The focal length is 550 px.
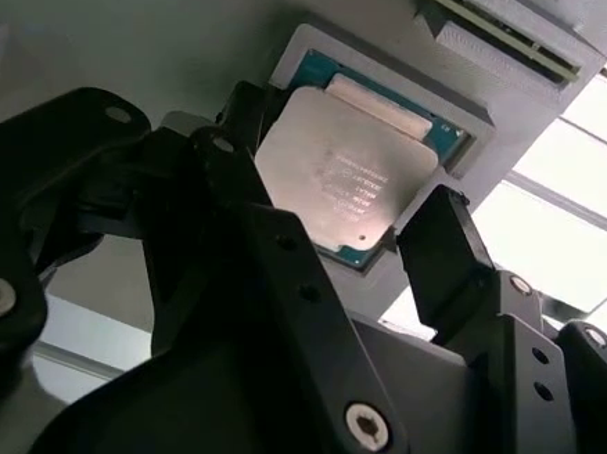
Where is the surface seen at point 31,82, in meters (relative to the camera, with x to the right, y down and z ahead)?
(-0.076, -0.040, 0.150)

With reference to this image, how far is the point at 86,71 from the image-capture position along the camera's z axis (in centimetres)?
14.7

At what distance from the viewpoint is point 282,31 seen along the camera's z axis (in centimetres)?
13.8

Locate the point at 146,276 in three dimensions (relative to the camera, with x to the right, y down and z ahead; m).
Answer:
(-0.054, 0.017, 0.192)

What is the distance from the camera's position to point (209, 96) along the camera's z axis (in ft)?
0.492

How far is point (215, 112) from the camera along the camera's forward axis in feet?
0.501

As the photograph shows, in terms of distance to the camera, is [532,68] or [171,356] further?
[532,68]

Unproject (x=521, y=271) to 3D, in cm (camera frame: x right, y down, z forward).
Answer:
(7.5, 1.5, 19.0)

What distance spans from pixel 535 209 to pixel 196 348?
13.5cm

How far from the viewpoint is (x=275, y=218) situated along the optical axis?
0.300 feet

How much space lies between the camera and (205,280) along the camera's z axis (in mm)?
93

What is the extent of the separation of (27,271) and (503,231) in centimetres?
15.1

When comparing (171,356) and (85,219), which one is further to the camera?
(85,219)

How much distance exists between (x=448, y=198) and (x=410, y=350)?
0.210 ft

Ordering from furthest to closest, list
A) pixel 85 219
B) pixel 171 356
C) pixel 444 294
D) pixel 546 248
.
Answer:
pixel 546 248 > pixel 444 294 > pixel 85 219 > pixel 171 356

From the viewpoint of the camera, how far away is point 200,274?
0.095 m

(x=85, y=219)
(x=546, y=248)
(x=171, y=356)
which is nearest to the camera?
(x=171, y=356)

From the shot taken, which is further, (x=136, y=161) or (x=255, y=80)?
(x=255, y=80)

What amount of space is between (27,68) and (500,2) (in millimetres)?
123

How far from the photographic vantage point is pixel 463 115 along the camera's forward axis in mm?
137

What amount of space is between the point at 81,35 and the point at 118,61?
0.011 m

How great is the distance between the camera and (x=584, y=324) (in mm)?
115

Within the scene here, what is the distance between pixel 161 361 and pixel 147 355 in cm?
16.5
